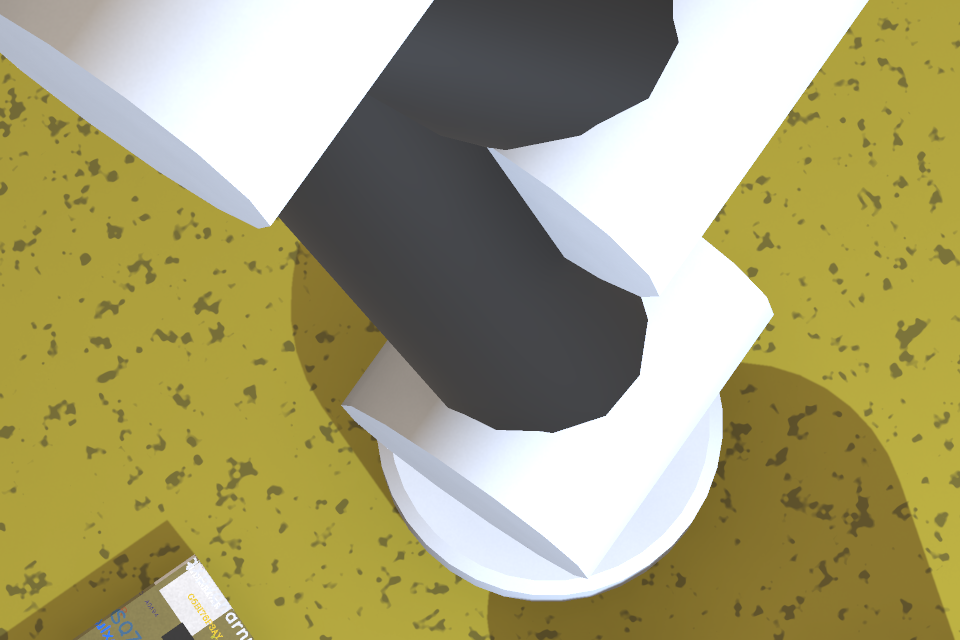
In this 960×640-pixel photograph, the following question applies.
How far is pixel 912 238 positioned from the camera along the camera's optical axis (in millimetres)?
1204

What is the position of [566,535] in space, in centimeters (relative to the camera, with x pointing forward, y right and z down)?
(99.4, 2.2, 5.5)

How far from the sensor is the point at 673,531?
1158mm

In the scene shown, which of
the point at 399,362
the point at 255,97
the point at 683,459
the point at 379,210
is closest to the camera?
the point at 255,97

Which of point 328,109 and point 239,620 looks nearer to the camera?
point 328,109

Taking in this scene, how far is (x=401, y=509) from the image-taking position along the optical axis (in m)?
1.161

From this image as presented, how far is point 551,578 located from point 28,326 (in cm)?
18.2

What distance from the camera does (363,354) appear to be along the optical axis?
3.934ft

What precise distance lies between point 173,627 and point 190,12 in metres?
0.476

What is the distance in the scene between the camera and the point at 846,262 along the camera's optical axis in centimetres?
120.3

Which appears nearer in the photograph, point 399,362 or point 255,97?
point 255,97

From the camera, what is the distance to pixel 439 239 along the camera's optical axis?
2.812 ft

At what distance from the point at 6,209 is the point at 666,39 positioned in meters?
0.409

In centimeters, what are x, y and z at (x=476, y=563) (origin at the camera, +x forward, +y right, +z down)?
(115.5, -0.1, 7.2)

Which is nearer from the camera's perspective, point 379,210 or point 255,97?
point 255,97

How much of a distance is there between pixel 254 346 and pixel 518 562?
112 mm

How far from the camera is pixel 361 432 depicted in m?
1.196

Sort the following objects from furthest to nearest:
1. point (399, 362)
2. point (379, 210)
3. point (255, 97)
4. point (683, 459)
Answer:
point (683, 459) → point (399, 362) → point (379, 210) → point (255, 97)

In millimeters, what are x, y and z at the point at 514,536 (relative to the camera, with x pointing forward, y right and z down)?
(1045, 9, 58)

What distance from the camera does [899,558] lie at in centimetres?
119.0

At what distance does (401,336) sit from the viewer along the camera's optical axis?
3.023 ft

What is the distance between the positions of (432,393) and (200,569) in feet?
0.690

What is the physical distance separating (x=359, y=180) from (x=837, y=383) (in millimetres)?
408
